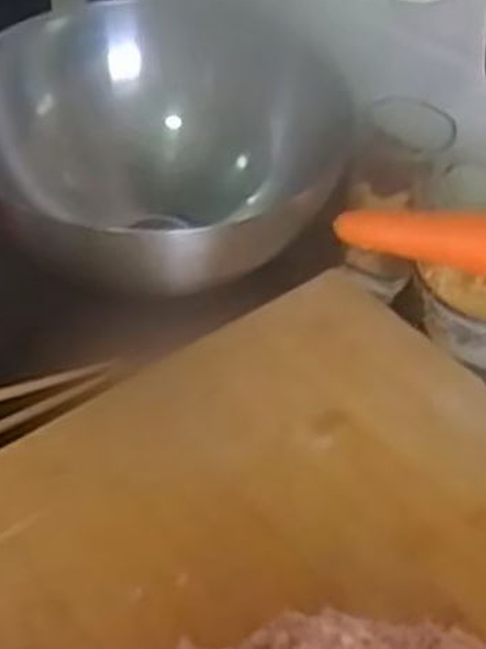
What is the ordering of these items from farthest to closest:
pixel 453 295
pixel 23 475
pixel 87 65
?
pixel 87 65 > pixel 453 295 > pixel 23 475

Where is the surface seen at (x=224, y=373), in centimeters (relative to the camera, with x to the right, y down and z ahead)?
(-1.1, 3.1, 63.7)

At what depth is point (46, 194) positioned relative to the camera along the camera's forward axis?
0.71 m

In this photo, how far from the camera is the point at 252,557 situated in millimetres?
560

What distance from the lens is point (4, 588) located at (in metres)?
0.55

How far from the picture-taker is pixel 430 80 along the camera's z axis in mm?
754

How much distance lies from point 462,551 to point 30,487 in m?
0.25

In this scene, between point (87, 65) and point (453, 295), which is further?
point (87, 65)

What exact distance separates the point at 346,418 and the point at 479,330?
103 mm

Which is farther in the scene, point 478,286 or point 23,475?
point 478,286

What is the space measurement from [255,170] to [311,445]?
8.27 inches

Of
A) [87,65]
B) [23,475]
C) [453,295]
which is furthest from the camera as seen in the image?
[87,65]

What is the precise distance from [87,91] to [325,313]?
0.802 feet

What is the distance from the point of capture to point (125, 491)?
23.17 inches

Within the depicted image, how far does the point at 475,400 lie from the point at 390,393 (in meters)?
0.05

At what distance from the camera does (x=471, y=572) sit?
0.56m

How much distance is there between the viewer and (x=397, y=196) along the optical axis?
2.349 ft

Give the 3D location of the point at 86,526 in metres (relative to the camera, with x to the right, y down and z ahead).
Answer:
(-0.088, 0.114, 0.576)

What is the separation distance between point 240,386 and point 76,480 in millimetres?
115

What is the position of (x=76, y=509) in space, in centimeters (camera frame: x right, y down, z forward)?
(-9.5, 10.6, 58.3)

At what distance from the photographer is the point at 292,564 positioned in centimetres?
56.1

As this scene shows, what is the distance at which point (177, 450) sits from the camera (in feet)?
1.98
